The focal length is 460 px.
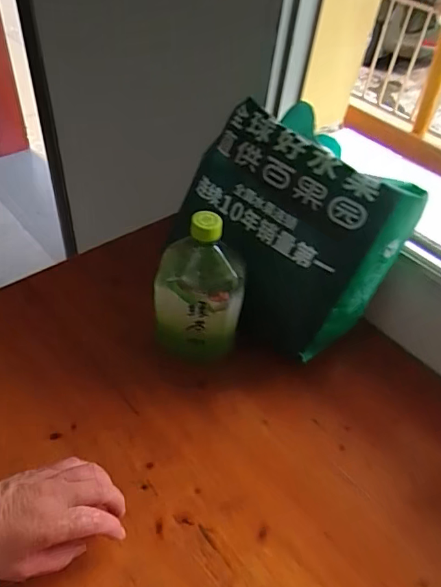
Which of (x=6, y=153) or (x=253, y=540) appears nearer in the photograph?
(x=253, y=540)

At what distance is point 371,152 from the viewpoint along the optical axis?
0.838 metres

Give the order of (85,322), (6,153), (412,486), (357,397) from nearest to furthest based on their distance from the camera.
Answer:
1. (412,486)
2. (357,397)
3. (85,322)
4. (6,153)

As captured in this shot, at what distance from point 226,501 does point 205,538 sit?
4.1 cm

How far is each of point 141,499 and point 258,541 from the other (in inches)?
4.92

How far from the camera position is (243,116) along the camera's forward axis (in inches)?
21.33

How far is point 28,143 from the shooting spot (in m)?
2.409

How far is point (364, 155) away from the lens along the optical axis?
0.844m

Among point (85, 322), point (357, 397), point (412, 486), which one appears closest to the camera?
point (412, 486)

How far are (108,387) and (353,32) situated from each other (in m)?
0.637

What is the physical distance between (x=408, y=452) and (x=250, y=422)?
0.187 metres

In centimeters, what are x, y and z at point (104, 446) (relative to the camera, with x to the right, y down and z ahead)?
(-12.9, 16.9, 50.8)

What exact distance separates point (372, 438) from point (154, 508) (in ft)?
0.856

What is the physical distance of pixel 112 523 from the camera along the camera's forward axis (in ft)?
1.356

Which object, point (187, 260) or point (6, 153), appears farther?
point (6, 153)

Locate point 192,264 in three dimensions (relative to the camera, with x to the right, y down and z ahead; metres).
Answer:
(-0.034, -0.035, 0.559)

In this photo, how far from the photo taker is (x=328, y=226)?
1.631ft

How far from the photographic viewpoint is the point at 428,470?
1.708 ft

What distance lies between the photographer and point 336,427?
547mm

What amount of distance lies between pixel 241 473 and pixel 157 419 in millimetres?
114

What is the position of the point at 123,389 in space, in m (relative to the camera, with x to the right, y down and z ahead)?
(-0.119, 0.119, 0.566)

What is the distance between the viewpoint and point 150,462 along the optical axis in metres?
0.502

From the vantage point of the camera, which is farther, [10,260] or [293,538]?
[10,260]
